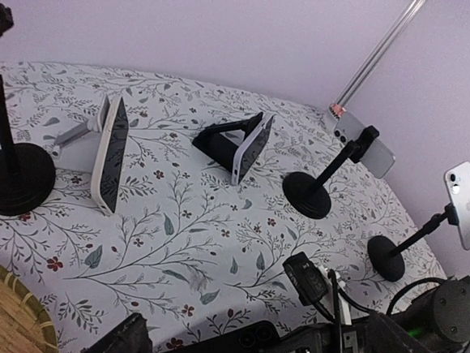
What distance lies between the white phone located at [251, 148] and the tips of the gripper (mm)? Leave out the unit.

373

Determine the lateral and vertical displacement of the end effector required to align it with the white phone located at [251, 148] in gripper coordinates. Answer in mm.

10 left, 42 down

